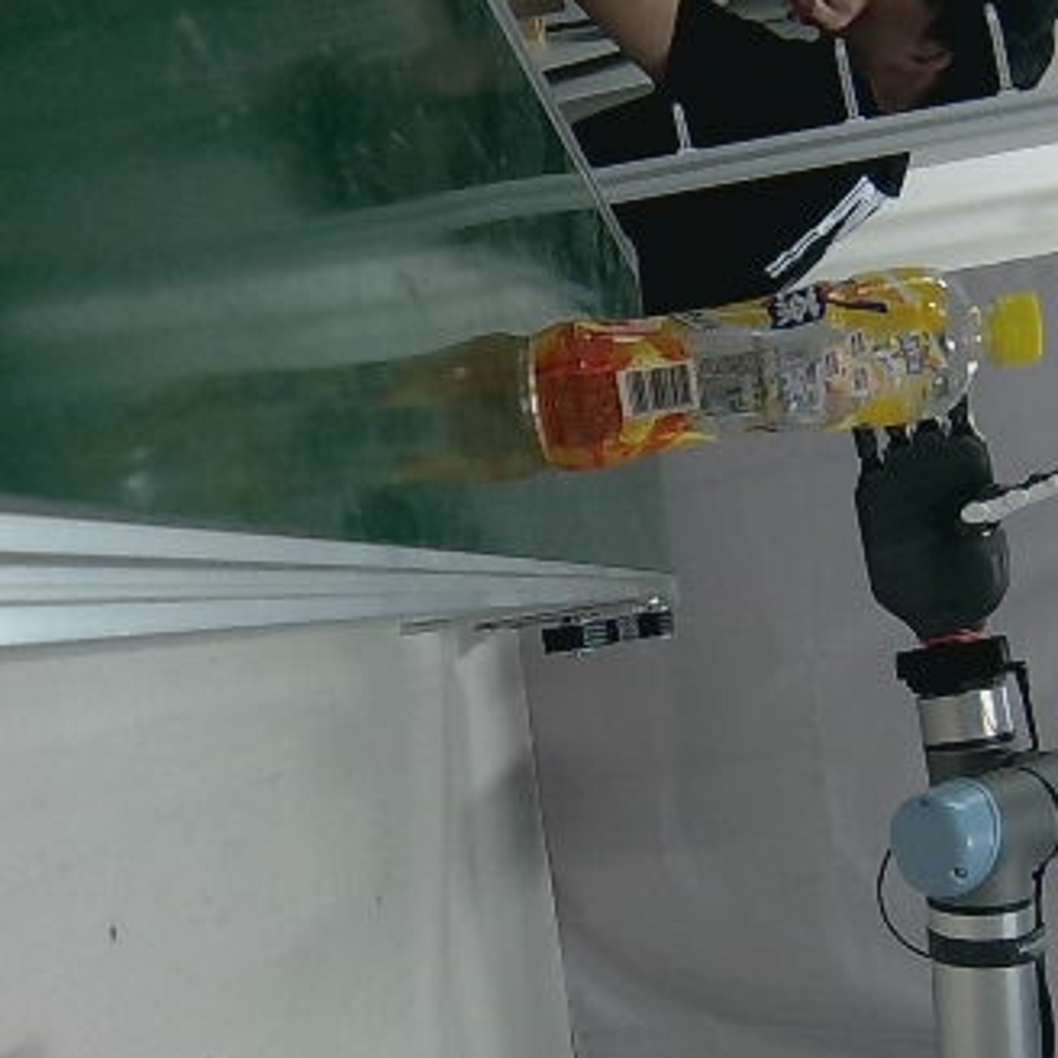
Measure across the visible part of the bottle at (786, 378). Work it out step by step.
True size ≈ 5.9 cm
Opposite edges: (773, 299), (794, 426)
Apparent size = √((794 - 773)² + (426 - 299)²) = 129 px
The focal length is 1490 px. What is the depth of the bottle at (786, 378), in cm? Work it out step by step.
Depth = focal length × true size / apparent size = 1490 × 5.9 / 129 = 68.1 cm
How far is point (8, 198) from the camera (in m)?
0.212
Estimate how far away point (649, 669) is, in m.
1.562
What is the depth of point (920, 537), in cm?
115.7
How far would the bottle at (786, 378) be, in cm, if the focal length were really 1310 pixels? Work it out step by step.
Depth = focal length × true size / apparent size = 1310 × 5.9 / 129 = 59.9 cm
